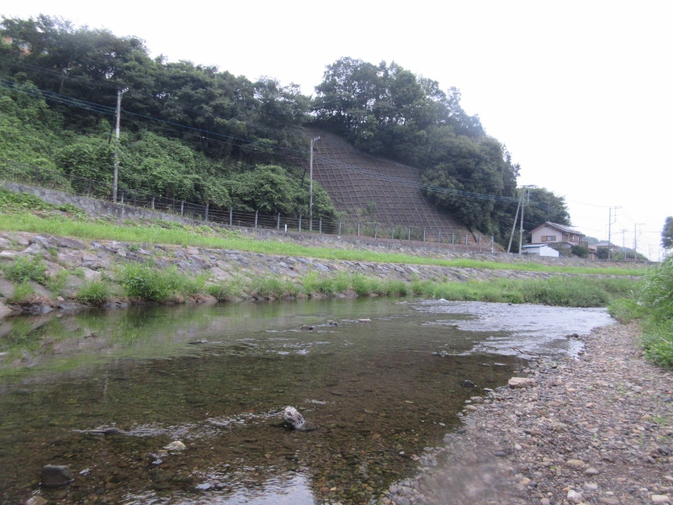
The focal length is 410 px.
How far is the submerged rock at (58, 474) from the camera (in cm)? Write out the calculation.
Edges: (40, 476), (73, 476)
Real size ≈ 17.8 cm
Size in the image = 73 − 40 = 33 px
Depth = focal length × real size / size in the image = 410 × 17.8 / 33 = 221.2 cm
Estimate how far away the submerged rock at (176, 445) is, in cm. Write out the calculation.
Edges: (163, 446), (186, 446)
Real size ≈ 15.3 cm
Size in the image = 186 − 163 = 23 px
Depth = focal length × real size / size in the image = 410 × 15.3 / 23 = 272.7 cm
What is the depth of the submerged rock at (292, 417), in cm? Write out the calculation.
Edges: (284, 409), (303, 428)
Real size ≈ 20.7 cm
Size in the image = √((303 − 284)² + (428 − 409)²) = 27 px
Depth = focal length × real size / size in the image = 410 × 20.7 / 27 = 314.3 cm
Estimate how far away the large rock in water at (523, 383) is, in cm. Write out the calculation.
Edges: (507, 382), (535, 382)
Real size ≈ 29.1 cm
Size in the image = 535 − 507 = 28 px
Depth = focal length × real size / size in the image = 410 × 29.1 / 28 = 426.1 cm
